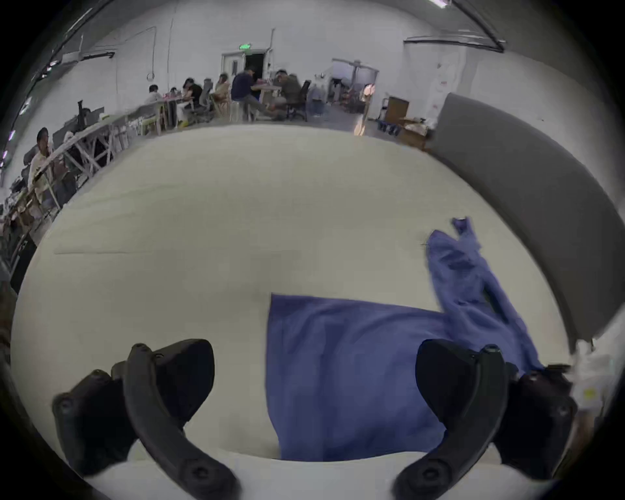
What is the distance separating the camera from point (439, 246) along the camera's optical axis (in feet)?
0.99

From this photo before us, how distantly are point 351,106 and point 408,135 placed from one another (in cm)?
323.4

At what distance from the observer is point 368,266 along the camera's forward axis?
27.2cm

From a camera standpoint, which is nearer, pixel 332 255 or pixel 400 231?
pixel 332 255

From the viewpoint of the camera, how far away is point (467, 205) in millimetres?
539

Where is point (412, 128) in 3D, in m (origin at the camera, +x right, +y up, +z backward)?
(2.254, 2.763, -3.217)

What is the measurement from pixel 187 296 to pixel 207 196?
231 millimetres

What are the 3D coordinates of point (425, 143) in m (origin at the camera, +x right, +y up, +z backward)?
(2.649, 2.511, -3.359)

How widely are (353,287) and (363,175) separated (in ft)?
1.26

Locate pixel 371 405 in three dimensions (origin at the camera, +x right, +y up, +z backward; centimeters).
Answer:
(6.1, -16.1, -14.1)

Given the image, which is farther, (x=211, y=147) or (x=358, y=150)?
(x=358, y=150)

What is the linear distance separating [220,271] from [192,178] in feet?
1.05

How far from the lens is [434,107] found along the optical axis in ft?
15.34

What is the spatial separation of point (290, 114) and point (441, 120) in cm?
348.5

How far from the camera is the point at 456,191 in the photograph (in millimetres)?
616

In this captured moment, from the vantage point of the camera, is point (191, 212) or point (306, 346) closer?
point (306, 346)

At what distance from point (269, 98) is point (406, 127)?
3049mm

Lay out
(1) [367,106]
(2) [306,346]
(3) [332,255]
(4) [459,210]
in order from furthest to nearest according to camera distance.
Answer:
(1) [367,106] > (4) [459,210] > (3) [332,255] > (2) [306,346]

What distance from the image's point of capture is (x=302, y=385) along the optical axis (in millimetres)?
153

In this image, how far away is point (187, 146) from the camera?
56.4 cm

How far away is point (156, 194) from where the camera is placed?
32.7cm

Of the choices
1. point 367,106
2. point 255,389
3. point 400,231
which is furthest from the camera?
point 367,106

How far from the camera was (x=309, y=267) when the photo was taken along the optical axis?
256mm
